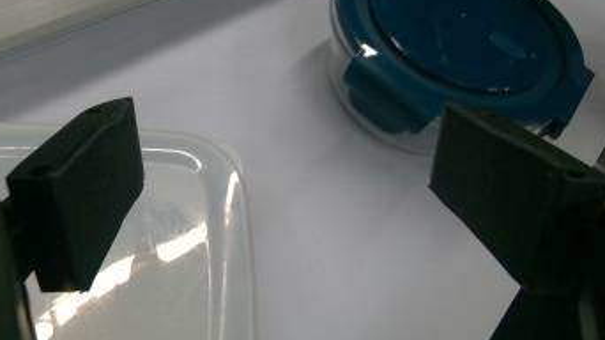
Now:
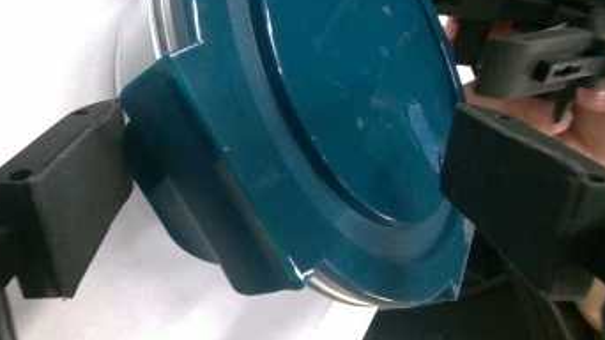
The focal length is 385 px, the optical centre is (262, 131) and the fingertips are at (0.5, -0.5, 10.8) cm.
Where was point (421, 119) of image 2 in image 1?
[503, 38]
